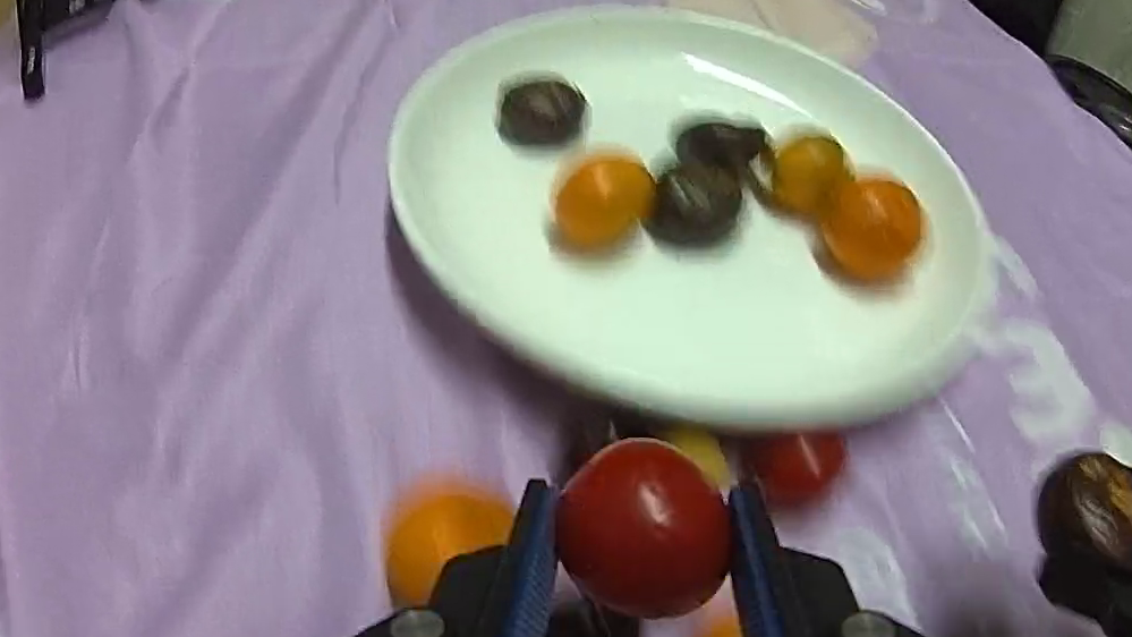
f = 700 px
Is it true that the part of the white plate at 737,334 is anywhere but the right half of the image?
no

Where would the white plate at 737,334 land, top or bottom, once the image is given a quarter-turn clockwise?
bottom

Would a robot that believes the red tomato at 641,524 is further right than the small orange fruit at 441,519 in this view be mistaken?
no

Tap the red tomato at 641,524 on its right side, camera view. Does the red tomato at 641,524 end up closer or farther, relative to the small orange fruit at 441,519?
closer

